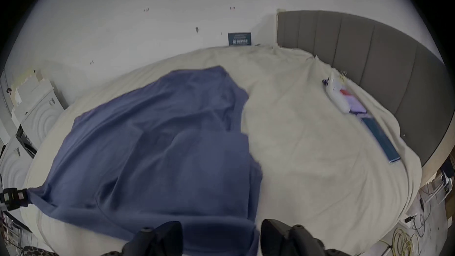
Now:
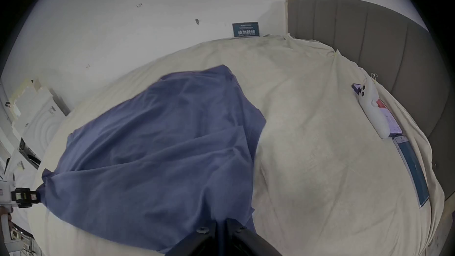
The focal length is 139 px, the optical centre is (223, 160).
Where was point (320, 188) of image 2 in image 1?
[286, 132]
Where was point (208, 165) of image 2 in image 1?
[209, 120]
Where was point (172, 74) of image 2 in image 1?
[179, 70]
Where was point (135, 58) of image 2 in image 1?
[138, 58]
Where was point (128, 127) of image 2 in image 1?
[144, 102]
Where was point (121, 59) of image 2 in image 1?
[125, 58]
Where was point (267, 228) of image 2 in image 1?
[250, 151]
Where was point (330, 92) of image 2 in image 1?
[300, 83]
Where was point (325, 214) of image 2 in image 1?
[291, 146]
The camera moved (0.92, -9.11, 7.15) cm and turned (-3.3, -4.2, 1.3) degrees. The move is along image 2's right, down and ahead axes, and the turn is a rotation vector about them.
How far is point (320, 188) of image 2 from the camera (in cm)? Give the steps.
Match in image 1: (286, 132)
Lens distortion: too large to triangulate
Depth ≈ 12.9 cm
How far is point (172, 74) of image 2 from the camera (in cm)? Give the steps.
Match in image 1: (179, 70)
Lens distortion: too large to triangulate
Depth ≈ 28.0 cm
